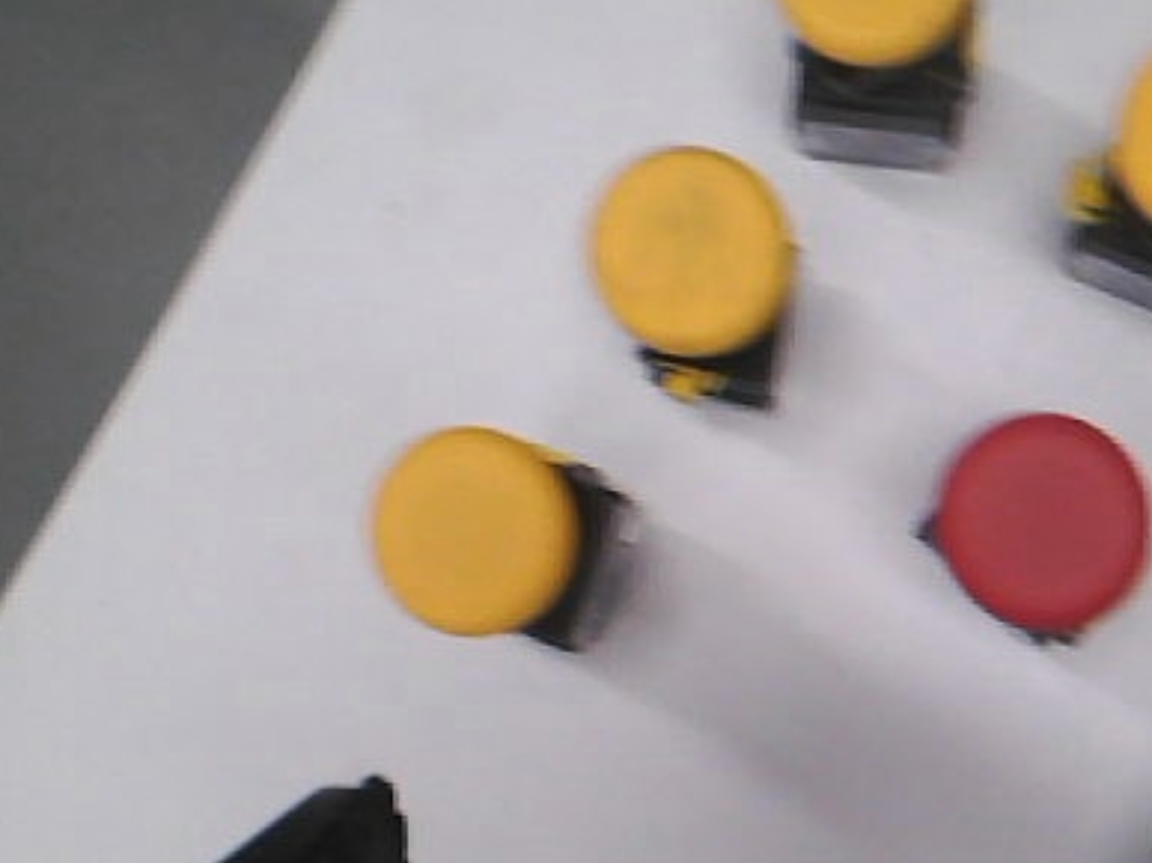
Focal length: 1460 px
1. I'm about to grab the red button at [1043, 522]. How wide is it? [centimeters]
3.8 cm.
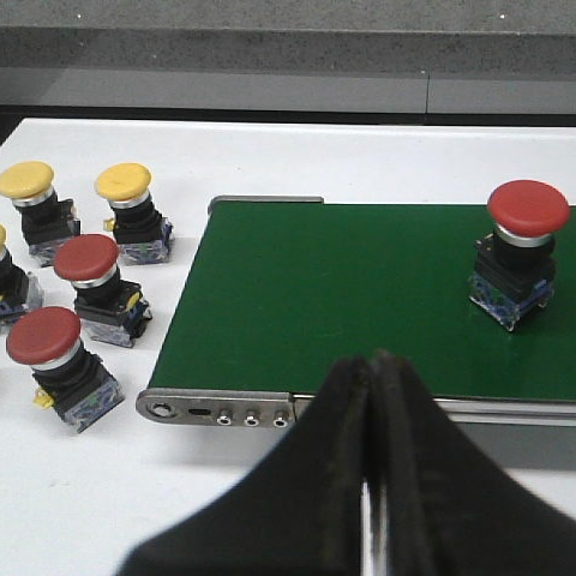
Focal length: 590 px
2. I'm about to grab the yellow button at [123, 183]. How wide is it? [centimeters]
3.5 cm.
